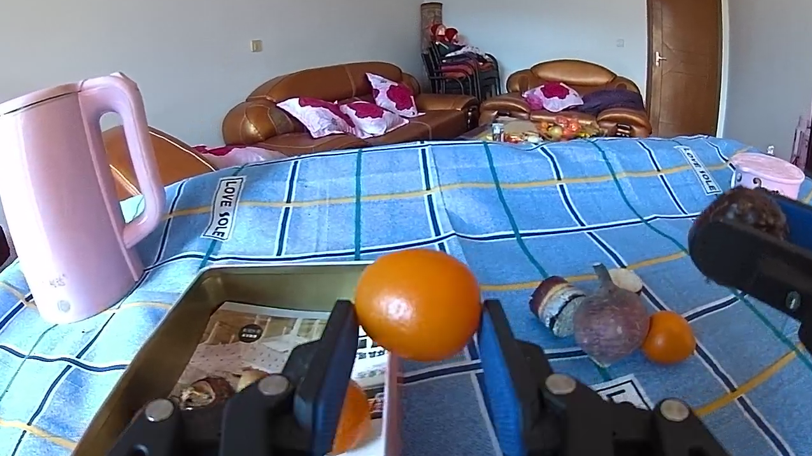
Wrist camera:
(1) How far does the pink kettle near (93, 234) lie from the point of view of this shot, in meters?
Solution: approximately 0.270 m
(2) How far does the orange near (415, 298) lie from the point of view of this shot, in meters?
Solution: approximately 0.106 m
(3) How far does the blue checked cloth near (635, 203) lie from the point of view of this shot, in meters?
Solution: approximately 0.408 m
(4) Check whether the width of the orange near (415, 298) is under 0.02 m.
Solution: no
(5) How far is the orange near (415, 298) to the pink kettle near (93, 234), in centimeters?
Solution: approximately 34.2 cm
